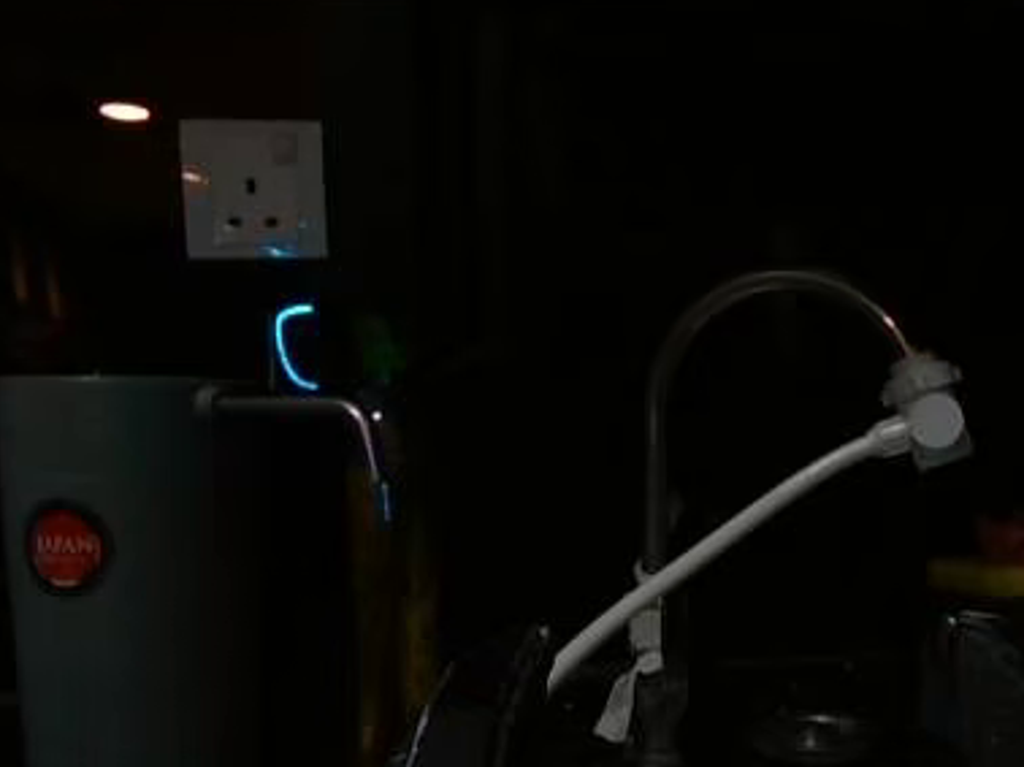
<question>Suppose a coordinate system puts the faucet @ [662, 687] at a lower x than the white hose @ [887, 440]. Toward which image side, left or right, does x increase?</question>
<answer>right</answer>
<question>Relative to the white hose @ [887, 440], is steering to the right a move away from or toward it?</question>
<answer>toward</answer>
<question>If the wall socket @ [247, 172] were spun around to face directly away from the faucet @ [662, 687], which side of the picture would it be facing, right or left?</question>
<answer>left</answer>
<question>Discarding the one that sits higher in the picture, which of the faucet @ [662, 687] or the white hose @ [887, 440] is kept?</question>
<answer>the faucet</answer>
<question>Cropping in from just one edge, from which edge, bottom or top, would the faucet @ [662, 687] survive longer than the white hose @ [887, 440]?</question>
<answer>top</answer>
